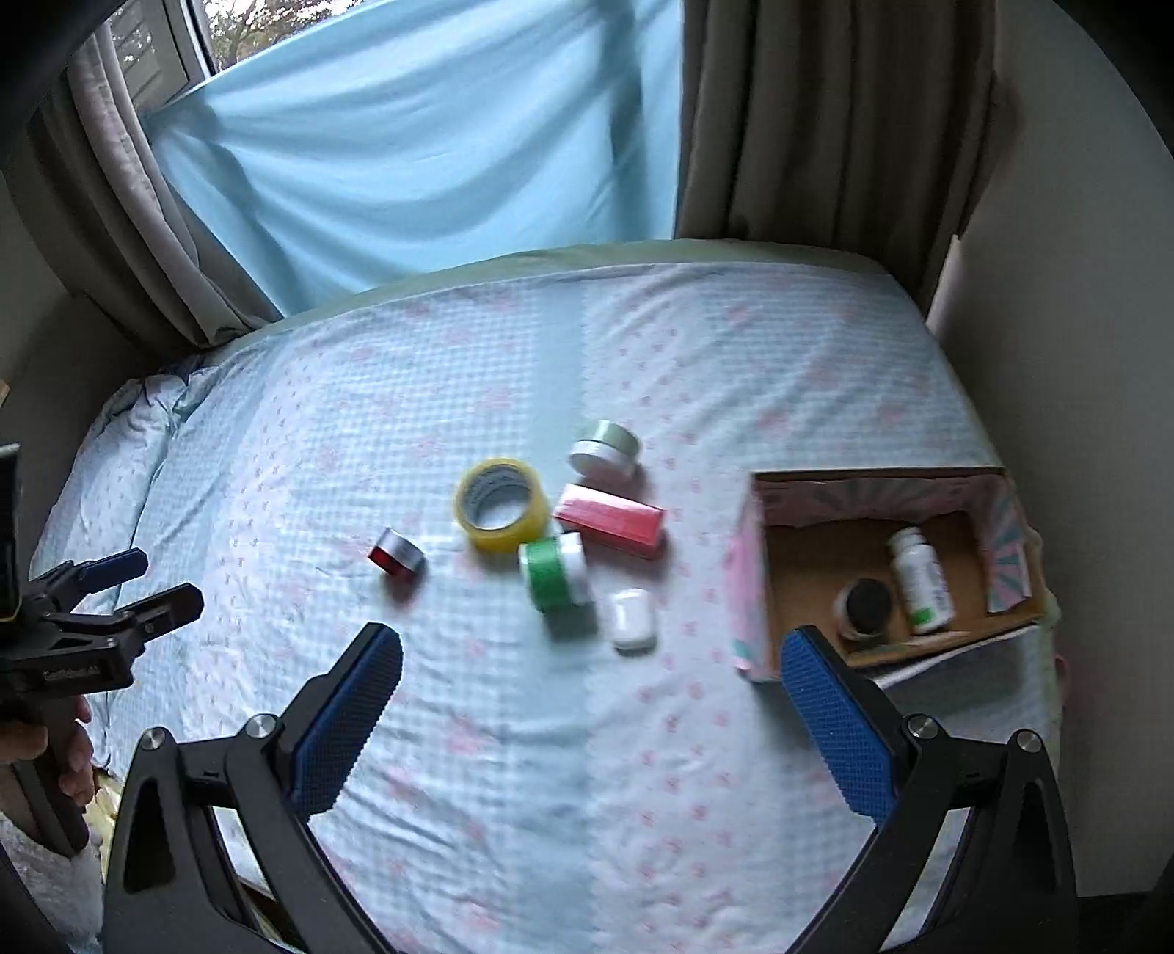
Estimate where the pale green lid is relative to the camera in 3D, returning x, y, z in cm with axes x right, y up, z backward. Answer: (2.7, 4.5, -47.5)
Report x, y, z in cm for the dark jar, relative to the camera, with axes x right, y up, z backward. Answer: (27.9, -11.1, -36.4)
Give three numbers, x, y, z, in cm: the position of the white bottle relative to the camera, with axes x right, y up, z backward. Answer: (34.9, -9.0, -36.3)
